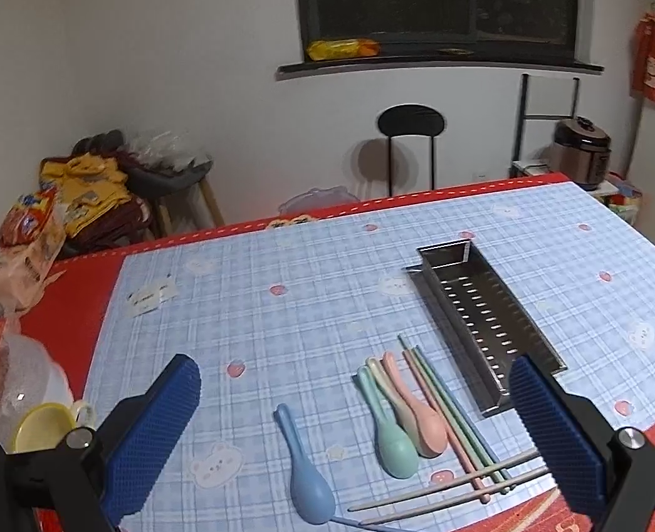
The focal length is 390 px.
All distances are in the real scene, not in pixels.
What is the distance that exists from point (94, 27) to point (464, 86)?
4.835ft

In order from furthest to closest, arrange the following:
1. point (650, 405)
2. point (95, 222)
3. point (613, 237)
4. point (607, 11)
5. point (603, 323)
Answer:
point (607, 11), point (95, 222), point (613, 237), point (603, 323), point (650, 405)

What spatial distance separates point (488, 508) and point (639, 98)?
7.724ft

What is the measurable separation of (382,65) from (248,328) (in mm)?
1169

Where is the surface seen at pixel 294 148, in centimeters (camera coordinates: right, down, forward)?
(-12.9, -45.0, 143.9)

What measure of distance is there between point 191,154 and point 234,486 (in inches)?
40.66

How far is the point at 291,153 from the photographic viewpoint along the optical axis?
1.447 metres

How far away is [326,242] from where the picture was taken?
70.3 cm

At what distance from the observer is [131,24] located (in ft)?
3.392

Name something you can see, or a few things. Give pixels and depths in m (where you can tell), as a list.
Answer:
- green spoon [395, 442]: 0.373 m
- perforated metal utensil tray [487, 317]: 0.517 m
- blue spoon [309, 480]: 0.347 m
- yellow cup [42, 423]
- pink spoon [422, 417]: 0.385 m

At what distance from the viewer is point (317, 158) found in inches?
58.35

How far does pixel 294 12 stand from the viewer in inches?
44.83

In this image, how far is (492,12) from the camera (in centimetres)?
132.9

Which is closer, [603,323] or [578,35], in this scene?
[603,323]

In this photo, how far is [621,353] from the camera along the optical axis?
42.1cm

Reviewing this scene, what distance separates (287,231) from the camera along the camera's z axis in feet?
2.443

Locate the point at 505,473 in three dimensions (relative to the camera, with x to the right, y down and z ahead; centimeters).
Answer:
(18.1, 22.0, 33.1)

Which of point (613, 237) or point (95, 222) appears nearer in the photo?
point (613, 237)
